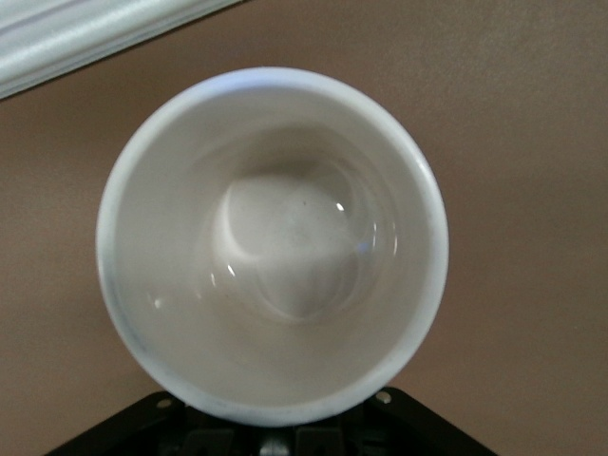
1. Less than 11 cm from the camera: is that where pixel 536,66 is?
No.
